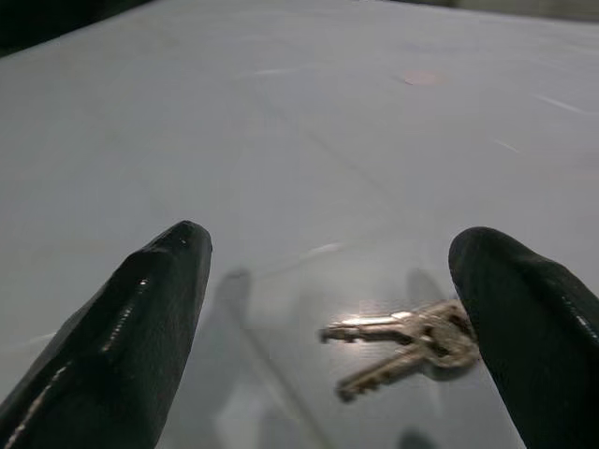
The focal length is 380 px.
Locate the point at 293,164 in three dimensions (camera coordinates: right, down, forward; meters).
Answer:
(-0.003, -0.032, 0.221)

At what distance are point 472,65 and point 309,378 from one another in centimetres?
36.8

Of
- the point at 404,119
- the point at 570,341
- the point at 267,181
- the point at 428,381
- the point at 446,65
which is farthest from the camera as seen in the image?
the point at 446,65

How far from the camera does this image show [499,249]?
8.2cm

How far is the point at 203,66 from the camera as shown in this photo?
34.2 cm

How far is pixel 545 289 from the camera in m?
0.07

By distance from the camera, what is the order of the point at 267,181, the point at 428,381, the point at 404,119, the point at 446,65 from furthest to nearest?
the point at 446,65 → the point at 404,119 → the point at 267,181 → the point at 428,381

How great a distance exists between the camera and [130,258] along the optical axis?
74 millimetres

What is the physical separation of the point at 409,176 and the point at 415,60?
0.22m

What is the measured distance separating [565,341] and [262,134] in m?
0.21

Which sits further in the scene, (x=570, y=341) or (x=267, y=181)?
(x=267, y=181)

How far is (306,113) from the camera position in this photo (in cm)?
27.5

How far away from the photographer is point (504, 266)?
0.08 metres

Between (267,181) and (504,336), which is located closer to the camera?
(504,336)

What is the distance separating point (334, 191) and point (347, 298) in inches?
2.82

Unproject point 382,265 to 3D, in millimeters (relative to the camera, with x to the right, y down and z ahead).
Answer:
(35, 19, 161)

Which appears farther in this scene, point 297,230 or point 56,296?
point 297,230

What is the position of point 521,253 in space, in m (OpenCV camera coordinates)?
(0.046, 0.007, 0.078)

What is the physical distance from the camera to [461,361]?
0.12m

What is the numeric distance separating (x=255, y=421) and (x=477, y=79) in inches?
13.79

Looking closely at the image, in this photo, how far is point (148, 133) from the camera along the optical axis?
24.2 centimetres

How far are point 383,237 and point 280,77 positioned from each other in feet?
0.69

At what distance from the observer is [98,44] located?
381 mm
